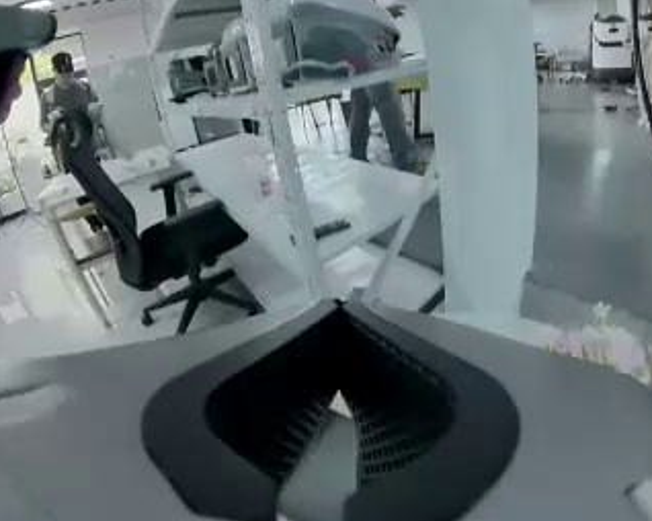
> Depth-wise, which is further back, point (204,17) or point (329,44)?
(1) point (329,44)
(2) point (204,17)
(2) point (204,17)
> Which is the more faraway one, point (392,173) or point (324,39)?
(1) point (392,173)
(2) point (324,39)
(1) point (392,173)
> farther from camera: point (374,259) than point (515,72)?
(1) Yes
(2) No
(1) Yes
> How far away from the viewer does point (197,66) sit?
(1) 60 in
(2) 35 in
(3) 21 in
(1) 60 in
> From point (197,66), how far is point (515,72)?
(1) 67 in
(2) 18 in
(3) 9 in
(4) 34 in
(1) 67 in
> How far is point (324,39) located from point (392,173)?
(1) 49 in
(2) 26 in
(2) 26 in
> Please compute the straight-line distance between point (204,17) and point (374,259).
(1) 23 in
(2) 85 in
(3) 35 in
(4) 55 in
(4) 55 in
